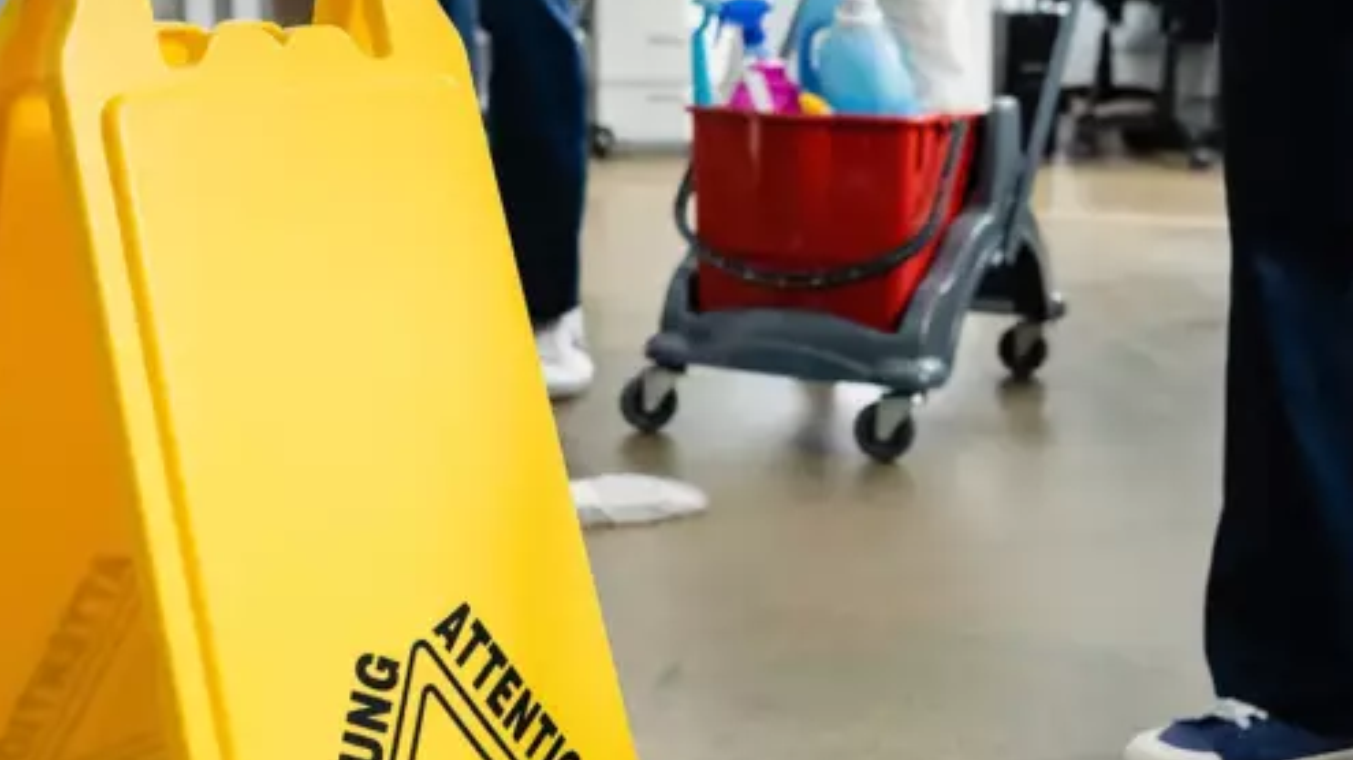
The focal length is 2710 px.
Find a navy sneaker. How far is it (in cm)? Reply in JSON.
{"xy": [1239, 755], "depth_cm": 201.1}
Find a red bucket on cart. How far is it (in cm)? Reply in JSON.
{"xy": [818, 211], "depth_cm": 305.1}
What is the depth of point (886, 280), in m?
3.043
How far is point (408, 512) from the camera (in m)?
1.428
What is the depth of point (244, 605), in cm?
133.2
